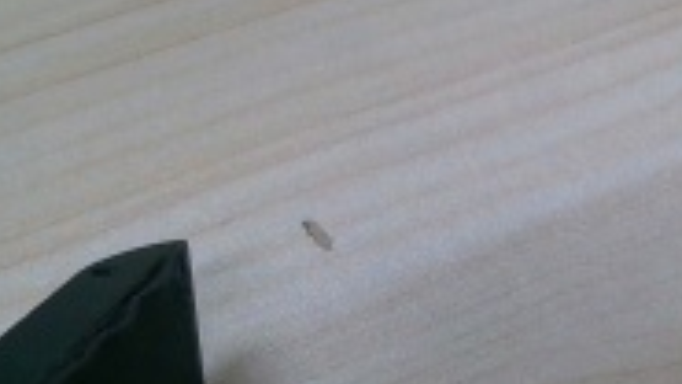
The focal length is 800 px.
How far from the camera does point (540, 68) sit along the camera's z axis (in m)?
0.125

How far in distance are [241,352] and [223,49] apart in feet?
0.172

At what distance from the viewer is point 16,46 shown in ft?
0.461

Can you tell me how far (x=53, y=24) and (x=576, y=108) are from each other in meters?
0.087

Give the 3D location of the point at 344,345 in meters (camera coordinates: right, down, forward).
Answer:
(0.001, 0.020, 0.105)

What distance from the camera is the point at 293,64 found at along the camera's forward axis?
0.131 m

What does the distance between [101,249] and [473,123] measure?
0.057 metres

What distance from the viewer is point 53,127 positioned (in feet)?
0.428

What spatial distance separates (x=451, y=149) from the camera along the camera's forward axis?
0.119m

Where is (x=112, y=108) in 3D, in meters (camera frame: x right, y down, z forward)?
(-0.035, -0.013, 0.131)

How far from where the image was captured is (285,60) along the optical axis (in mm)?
132

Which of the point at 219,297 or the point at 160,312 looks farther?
the point at 219,297

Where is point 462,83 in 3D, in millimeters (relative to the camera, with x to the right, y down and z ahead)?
(19, -17, 125)

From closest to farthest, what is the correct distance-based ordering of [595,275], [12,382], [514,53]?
[12,382], [595,275], [514,53]

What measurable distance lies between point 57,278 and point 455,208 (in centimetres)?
5.6

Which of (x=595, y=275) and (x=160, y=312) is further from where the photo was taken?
(x=595, y=275)

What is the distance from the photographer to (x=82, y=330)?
2.88 inches

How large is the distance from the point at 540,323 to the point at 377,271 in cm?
2.3

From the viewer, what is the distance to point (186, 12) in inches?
5.51

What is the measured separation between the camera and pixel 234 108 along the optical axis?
0.128 m

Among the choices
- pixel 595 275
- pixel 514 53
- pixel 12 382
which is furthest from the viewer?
pixel 514 53

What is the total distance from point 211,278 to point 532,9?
6.8cm
